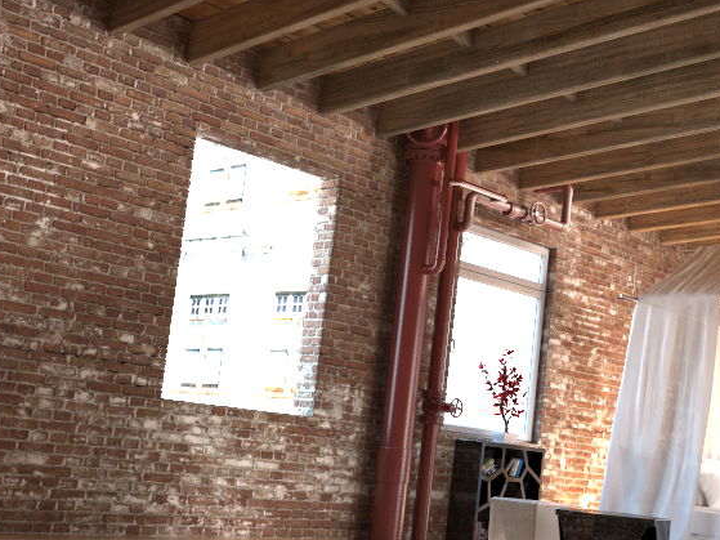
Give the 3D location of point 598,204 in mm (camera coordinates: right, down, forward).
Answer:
(2289, -632, 10804)

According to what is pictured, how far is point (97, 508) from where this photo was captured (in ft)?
23.3

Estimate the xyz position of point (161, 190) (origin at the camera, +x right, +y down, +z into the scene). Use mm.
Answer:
(-1277, -513, 7520)

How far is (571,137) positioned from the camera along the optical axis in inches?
352

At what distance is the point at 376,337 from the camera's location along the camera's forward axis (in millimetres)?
8781

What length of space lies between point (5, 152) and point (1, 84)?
0.39 m

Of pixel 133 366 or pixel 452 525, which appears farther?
pixel 452 525

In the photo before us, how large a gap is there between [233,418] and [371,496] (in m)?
1.46

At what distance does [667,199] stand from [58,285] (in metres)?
5.69

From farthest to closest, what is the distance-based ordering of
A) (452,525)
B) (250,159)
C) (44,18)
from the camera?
(250,159) → (452,525) → (44,18)

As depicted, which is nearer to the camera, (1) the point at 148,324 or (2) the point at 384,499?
(1) the point at 148,324

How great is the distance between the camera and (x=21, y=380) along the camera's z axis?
6.82 meters

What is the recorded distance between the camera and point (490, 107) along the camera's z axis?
26.3ft

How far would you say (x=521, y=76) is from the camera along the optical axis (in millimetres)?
7865

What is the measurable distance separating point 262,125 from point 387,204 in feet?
4.30

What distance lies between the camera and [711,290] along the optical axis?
853 cm

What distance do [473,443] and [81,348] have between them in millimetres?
3498

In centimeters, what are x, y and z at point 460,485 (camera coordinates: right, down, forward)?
(83, 176, 922)

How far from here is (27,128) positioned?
6.91m

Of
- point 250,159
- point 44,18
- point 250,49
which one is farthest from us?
point 250,159

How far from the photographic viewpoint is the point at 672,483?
328 inches

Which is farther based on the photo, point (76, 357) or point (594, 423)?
point (594, 423)

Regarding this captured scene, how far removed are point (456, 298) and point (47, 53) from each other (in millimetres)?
3999
